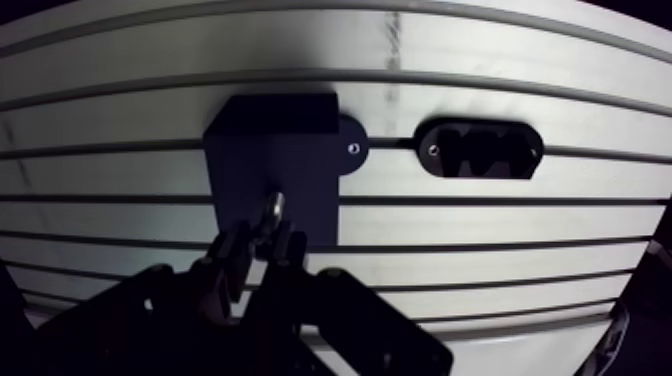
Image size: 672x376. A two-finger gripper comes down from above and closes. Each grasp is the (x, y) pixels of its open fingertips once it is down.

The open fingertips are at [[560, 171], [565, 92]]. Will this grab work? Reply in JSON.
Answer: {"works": false, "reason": "misses"}

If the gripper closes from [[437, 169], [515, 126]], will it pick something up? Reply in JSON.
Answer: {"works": false, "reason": "slips"}

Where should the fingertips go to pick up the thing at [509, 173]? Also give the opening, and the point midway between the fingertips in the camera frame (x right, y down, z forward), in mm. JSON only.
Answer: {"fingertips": [[474, 104], [477, 186]], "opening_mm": 68, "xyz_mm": [106, -37, 266]}

